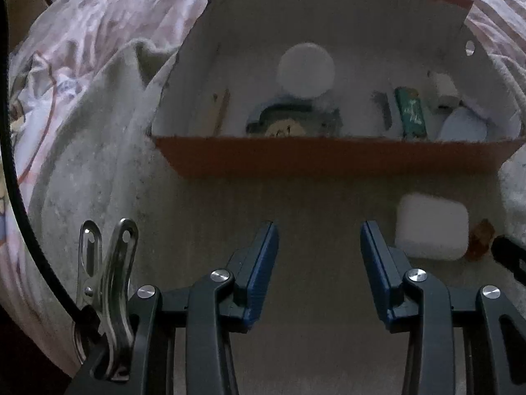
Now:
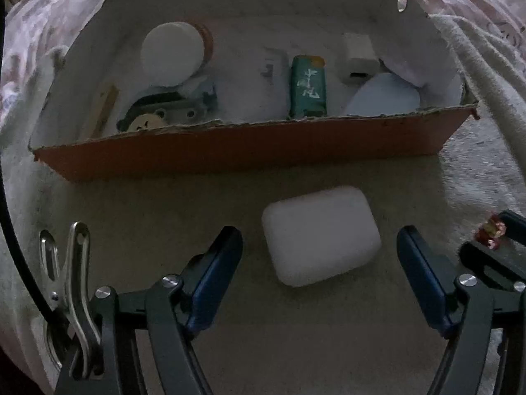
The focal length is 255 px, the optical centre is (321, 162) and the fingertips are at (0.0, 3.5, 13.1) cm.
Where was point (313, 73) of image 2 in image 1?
[414, 103]
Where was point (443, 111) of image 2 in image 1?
[510, 141]
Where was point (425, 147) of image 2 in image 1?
[491, 166]
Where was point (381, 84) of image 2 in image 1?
[461, 116]
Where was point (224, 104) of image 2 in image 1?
[345, 120]
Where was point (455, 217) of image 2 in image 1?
[509, 219]
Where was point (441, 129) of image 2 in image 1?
[504, 154]
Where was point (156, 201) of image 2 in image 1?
[291, 197]
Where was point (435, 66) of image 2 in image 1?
[496, 103]
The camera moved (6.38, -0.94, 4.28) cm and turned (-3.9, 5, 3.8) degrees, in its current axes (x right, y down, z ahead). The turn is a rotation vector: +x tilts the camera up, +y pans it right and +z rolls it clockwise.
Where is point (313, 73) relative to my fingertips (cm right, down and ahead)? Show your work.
Same point in image 1: (414, 103)
Lens distortion: too large to triangulate
Depth by eye ≈ 16.7 cm
Right of the camera ≈ -0.5 cm
Down from the camera ≈ -6.0 cm
Offset = (right, down, depth) - fingertips = (-0.5, -6.0, 16.7) - (0.0, 3.5, 13.1) = (-0.5, -9.5, 3.6) cm
Would the fingertips close on that exact spot? no
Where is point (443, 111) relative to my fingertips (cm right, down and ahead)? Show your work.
Same point in image 1: (510, 141)
Lens distortion: too large to triangulate
Depth by eye ≈ 11.9 cm
Right of the camera ≈ 6.3 cm
Down from the camera ≈ -2.6 cm
Offset = (right, down, depth) - fingertips = (6.3, -2.6, 11.9) - (0.0, 3.5, 13.1) = (6.3, -6.1, -1.2) cm
Would the fingertips close on that exact spot? no
